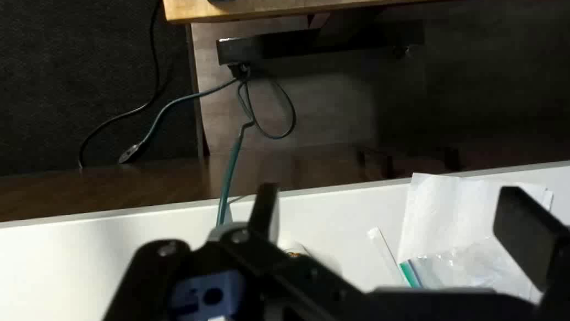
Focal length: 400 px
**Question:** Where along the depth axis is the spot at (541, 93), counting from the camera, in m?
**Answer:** About 1.37 meters.

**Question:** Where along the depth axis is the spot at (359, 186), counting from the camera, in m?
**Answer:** About 0.50 meters.

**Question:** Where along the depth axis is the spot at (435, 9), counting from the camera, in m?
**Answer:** About 1.33 meters.

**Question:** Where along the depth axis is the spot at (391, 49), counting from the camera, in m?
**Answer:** About 1.34 meters.

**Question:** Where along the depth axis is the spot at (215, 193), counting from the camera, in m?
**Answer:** About 0.56 meters.

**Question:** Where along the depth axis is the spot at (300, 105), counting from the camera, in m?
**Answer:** About 1.36 meters.

